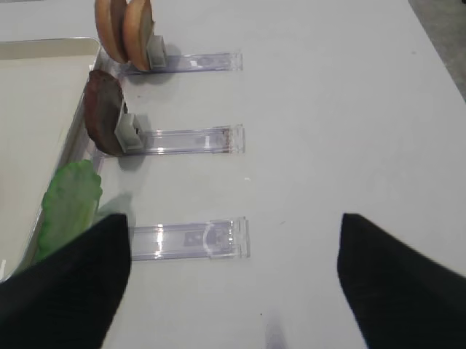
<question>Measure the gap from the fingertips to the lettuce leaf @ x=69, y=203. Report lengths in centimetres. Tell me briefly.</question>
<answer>Distance from the fingertips to the lettuce leaf @ x=69, y=203: 21.0cm.</answer>
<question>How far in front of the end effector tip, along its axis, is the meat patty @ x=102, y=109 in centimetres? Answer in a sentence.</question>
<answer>Projected onto the approach axis, the distance from the fingertips to the meat patty @ x=102, y=109 comes to 24.4cm.</answer>
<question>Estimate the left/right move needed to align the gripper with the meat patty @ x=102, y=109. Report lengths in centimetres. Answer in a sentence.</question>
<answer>The TCP must translate sideways to align with the meat patty @ x=102, y=109, by 12.9cm to the left.</answer>
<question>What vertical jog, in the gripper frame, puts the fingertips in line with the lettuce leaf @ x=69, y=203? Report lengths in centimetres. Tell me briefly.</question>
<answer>The gripper should go 6.7cm down.</answer>
